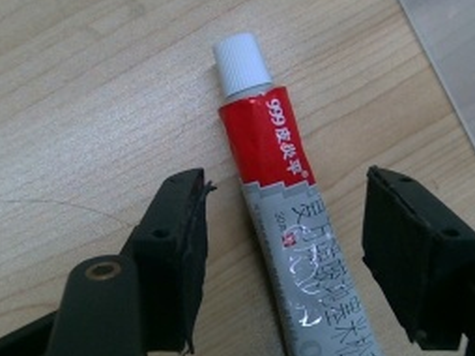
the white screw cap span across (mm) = 13
